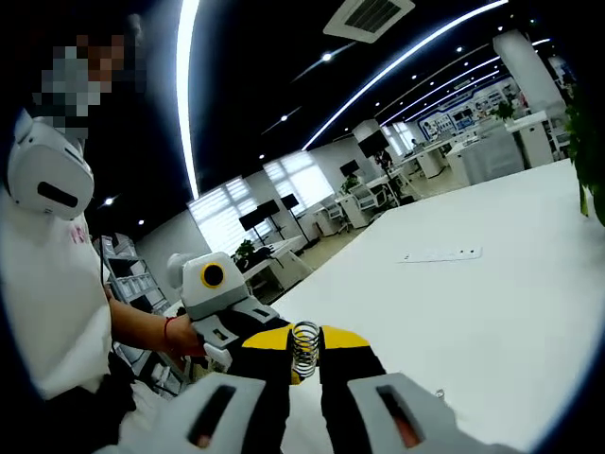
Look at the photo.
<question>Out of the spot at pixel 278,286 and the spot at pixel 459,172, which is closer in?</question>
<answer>the spot at pixel 459,172</answer>
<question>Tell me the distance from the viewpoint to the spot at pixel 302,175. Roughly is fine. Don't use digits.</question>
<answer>eighteen feet</answer>
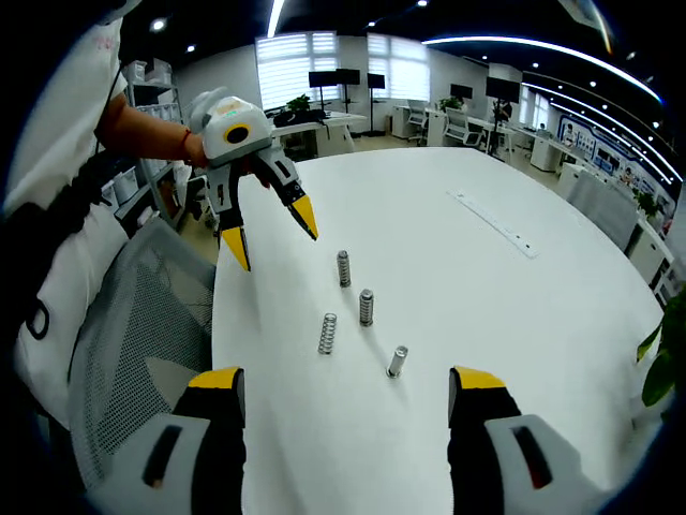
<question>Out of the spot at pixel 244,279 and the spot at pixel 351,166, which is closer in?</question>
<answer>the spot at pixel 244,279</answer>
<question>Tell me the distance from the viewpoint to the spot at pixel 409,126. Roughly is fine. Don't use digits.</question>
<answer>thirteen feet</answer>
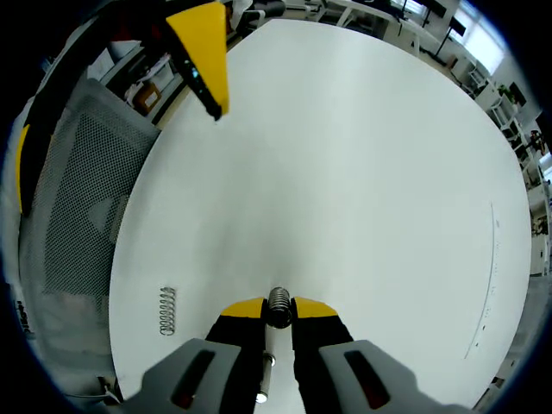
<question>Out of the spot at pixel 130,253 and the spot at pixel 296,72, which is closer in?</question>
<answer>the spot at pixel 130,253</answer>
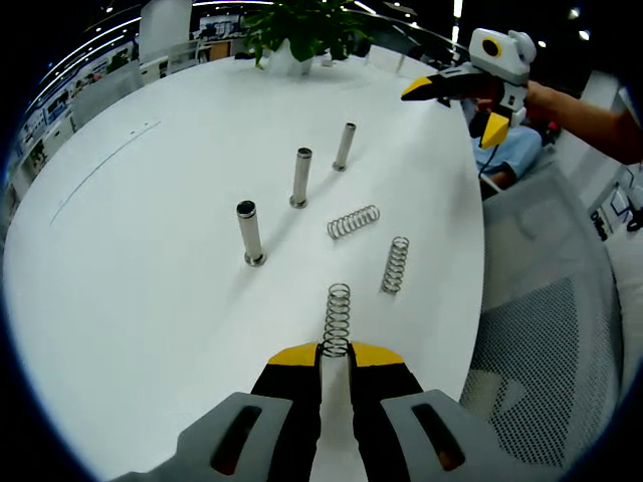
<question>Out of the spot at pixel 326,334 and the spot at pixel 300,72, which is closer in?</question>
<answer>the spot at pixel 326,334</answer>
